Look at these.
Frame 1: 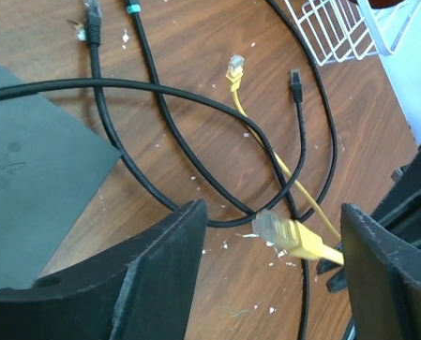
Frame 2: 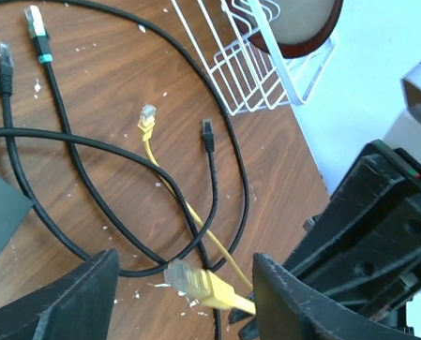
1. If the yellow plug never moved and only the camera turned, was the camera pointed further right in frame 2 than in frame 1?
Yes
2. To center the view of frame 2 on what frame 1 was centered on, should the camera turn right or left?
Left
